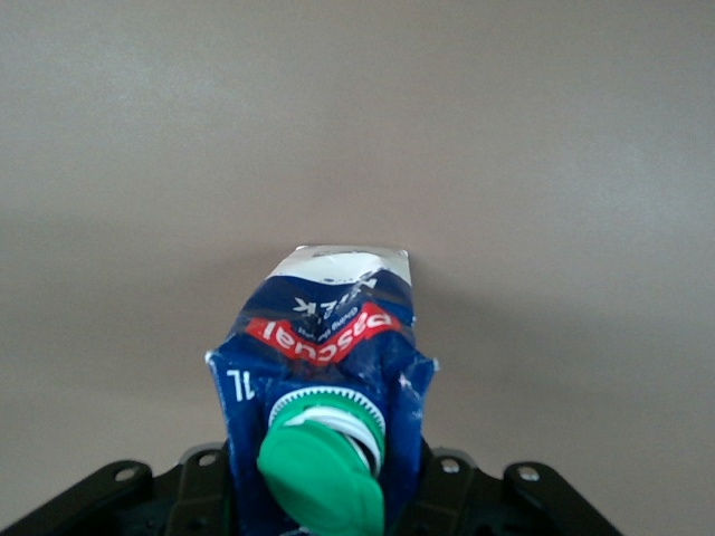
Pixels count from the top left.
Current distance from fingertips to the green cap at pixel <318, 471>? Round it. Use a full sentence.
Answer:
Distance from the claw tips to the green cap at pixel <318, 471> is estimated at 3 inches.
